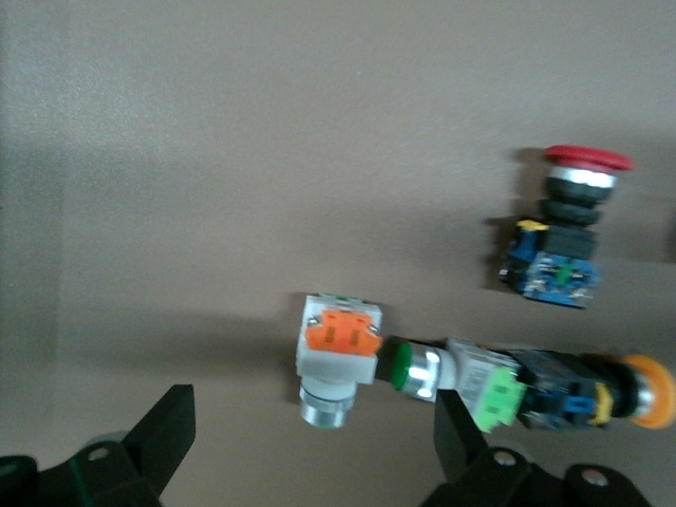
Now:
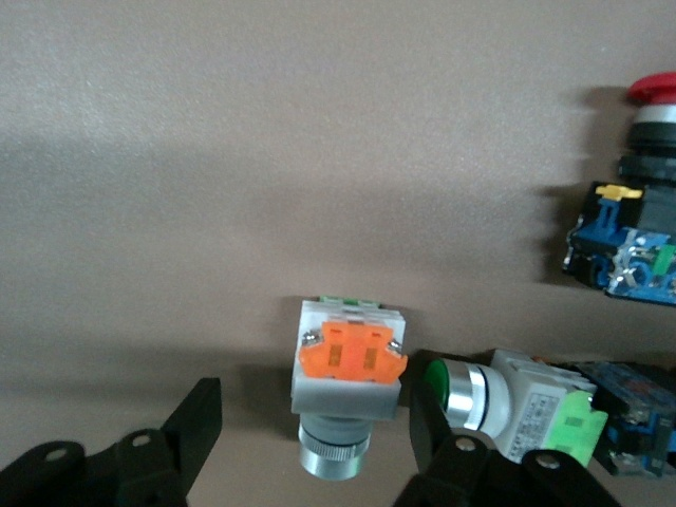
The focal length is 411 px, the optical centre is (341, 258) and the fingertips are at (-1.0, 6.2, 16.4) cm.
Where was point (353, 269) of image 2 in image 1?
[345, 273]
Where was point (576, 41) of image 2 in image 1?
[509, 115]
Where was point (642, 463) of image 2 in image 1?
[547, 419]
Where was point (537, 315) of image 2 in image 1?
[480, 312]
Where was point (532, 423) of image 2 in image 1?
[471, 388]
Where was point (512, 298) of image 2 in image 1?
[462, 299]
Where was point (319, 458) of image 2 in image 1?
[314, 410]
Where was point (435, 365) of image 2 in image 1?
[403, 346]
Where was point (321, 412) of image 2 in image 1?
[318, 376]
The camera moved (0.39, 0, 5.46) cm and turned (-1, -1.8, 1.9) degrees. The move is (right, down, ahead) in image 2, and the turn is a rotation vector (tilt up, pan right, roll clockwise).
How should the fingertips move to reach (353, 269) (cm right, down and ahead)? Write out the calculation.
Match in image 1: (345, 273)
Lens distortion: small
With the camera's turn undone = (345, 273) rotated by (1, 1.8, -1.9) degrees = (358, 265)
Shift in x = 358 - 353 = 5 px, too small to triangulate
Estimated depth ≈ 15.8 cm
Right of the camera = (x - centre x) * depth / focal length = (353 - 341) * 15.8 / 411 = 0.5 cm
Down from the camera = (y - centre y) * depth / focal length = (269 - 258) * 15.8 / 411 = 0.4 cm
Offset = (right, down, depth) - fingertips = (0.5, 0.4, 15.8) - (-1.0, 6.2, 16.4) = (1.5, -5.8, -0.6) cm
Between the fingers? no
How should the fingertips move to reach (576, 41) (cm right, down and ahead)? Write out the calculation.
Match in image 1: (509, 115)
Lens distortion: small
With the camera's turn undone = (509, 115) rotated by (1, 1.8, -1.9) degrees = (520, 99)
Shift in y = 99 - 41 = 58 px
Pixels from centre = 99 - 258 = -159 px
Depth = (focal length * move down - pixels from centre * move ahead) / shift = (411 * 0 - (-159) * 5.46) / 58 = (0 - (-868.14)) / 58 = 868.14 / 58 = 15.0 cm
Right of the camera = (x - centre x) * depth / focal length = (576 - 341) * 15.0 / 411 = 8.6 cm
Down from the camera = (y - centre y) * depth / focal length = (41 - 258) * 15.0 / 411 = -7.9 cm
Offset = (right, down, depth) - fingertips = (8.6, -7.9, 15.0) - (-1.0, 6.2, 16.4) = (9.6, -14.1, -1.4) cm
Between the fingers? no
